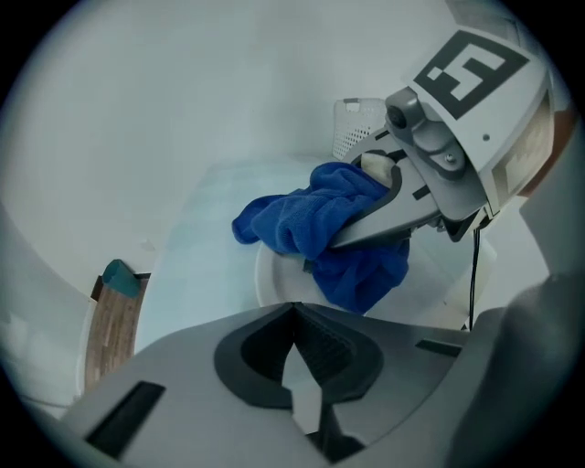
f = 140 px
I want to know how far the spot at (309, 138) is from the camera. I need it in mm.
458 millimeters

Which is the far one, the spot at (179, 182) or the spot at (191, 249)?
the spot at (179, 182)

What's the camera depth reading for the spot at (284, 244) (mm)?
115 millimeters

Find the distance between the spot at (179, 182) and the spot at (331, 161). I need it in mm.
620 millimeters

Measure how much further back the spot at (315, 162) is relative to the spot at (399, 198). I need it in mm.
359 millimeters

